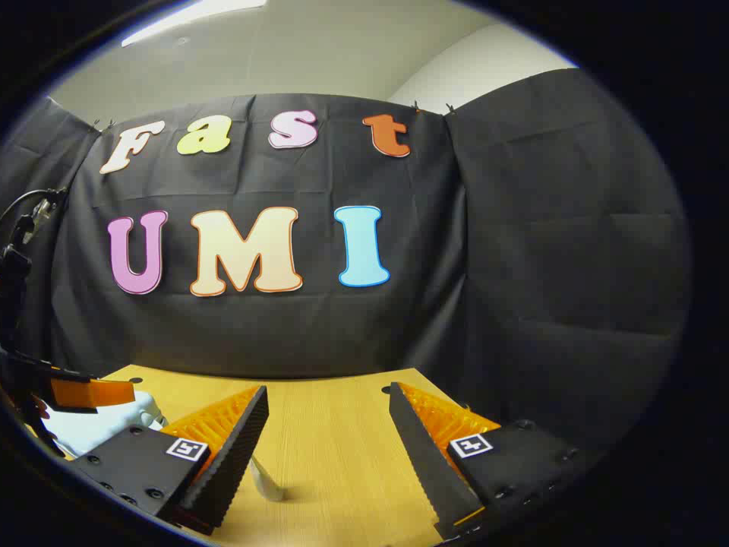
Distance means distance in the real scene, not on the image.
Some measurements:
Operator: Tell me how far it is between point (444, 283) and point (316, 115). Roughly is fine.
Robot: 36 inches
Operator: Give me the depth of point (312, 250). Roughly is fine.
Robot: 29 inches
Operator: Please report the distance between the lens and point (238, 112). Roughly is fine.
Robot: 28 inches
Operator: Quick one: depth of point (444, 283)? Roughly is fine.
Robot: 34 inches
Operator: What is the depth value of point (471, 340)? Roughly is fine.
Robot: 33 inches
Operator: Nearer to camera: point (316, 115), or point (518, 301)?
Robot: point (518, 301)
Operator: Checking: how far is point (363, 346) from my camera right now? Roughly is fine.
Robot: 30 inches
